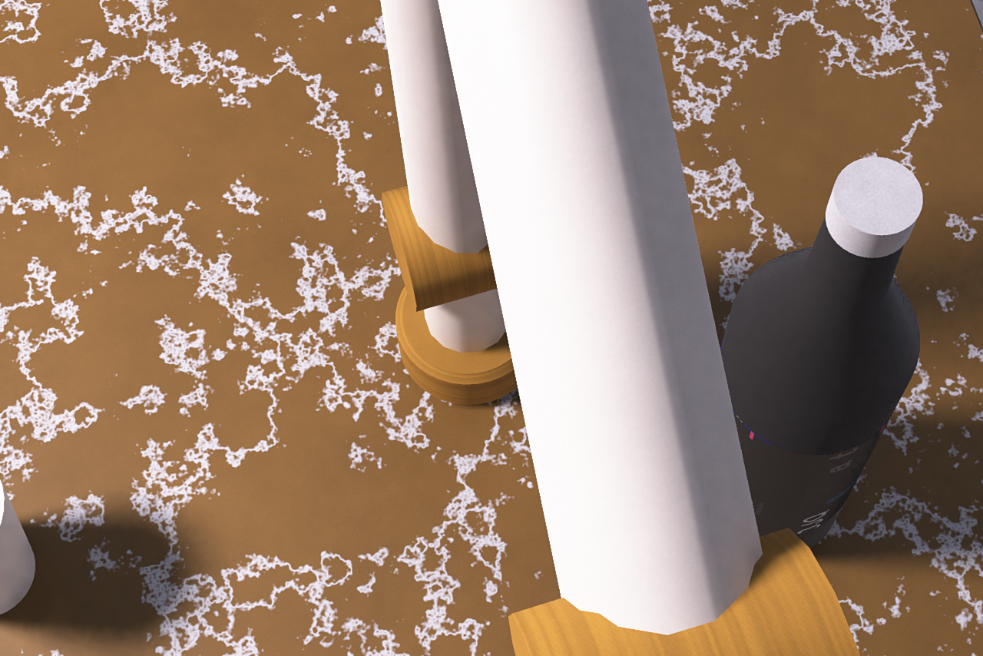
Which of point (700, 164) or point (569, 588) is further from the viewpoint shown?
point (700, 164)

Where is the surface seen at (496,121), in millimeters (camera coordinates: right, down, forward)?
(1, -41, 346)

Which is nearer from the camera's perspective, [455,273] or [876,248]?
[876,248]

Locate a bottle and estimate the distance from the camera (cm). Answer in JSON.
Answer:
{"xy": [824, 352], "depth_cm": 65.6}

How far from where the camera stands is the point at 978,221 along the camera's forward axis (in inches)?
36.35

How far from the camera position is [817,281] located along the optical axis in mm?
633

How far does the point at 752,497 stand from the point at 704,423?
44.3 cm

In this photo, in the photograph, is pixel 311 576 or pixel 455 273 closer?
pixel 455 273

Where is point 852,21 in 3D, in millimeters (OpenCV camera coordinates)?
(201, -171, 975)

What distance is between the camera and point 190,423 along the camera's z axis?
883 mm

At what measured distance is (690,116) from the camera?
37.49 inches

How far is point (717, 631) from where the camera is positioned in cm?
33.7

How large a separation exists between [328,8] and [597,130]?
669mm

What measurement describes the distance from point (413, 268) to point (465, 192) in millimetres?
55

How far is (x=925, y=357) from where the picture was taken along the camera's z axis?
892 mm

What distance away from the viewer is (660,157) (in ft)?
1.14

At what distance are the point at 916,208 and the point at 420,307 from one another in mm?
262

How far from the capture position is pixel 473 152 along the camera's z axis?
356 mm
